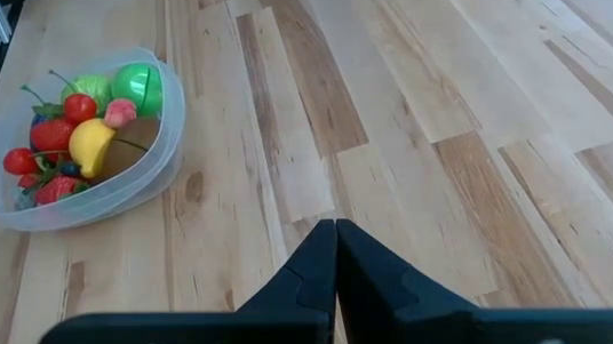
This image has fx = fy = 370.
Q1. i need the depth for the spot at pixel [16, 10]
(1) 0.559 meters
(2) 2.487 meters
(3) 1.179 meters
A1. (1)

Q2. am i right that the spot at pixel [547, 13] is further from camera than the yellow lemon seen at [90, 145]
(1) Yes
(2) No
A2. (1)

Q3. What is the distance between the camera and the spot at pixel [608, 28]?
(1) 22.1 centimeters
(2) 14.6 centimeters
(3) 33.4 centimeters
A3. (3)

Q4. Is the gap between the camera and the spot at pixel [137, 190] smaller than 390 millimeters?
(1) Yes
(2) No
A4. (1)

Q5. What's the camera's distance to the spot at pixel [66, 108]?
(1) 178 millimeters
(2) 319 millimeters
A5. (2)

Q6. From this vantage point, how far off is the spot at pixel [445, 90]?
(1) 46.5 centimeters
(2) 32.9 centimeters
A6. (2)

